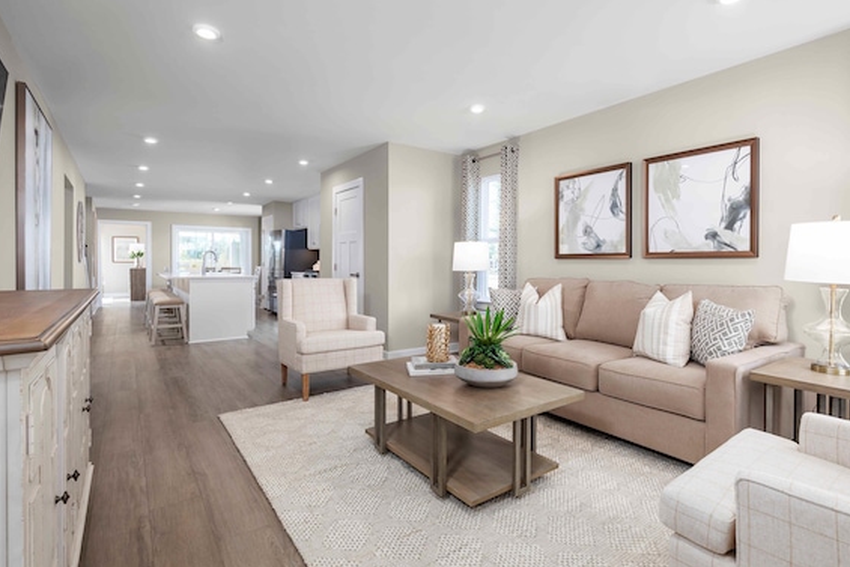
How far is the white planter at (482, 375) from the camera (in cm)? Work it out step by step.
Endpoints: (454, 372), (518, 372)
Physical size: about 32.6 cm
Apparent size = 518 - 454 = 64 px
Focal length: about 430 px
Depth = focal length * physical size / apparent size = 430 * 32.6 / 64 = 219.0 cm
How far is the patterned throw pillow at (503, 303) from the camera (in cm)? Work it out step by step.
Endpoints: (490, 303), (520, 303)
Physical size: about 28.0 cm
Apparent size = 520 - 490 = 30 px
Depth = focal length * physical size / apparent size = 430 * 28.0 / 30 = 401.3 cm
